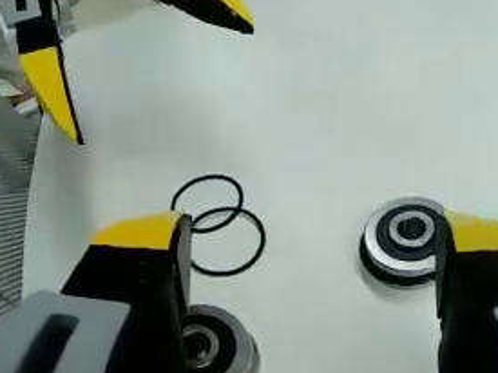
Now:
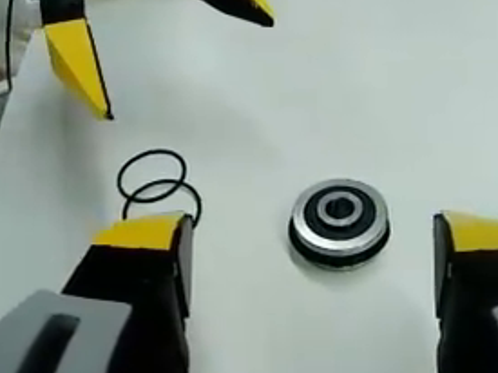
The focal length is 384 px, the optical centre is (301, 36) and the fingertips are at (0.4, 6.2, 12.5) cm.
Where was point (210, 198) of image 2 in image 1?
[266, 223]
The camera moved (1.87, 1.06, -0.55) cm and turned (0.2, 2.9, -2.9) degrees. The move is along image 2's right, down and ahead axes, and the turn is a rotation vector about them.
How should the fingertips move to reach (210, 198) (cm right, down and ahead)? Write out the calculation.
Match in image 1: (266, 223)
Lens distortion: too large to triangulate
Depth ≈ 18.4 cm
Right of the camera ≈ -4.7 cm
Down from the camera ≈ 8.5 cm
Offset = (right, down, depth) − fingertips = (-4.7, 8.5, 18.4) − (0.4, 6.2, 12.5) = (-5.1, 2.3, 5.9) cm
Between the fingers? no
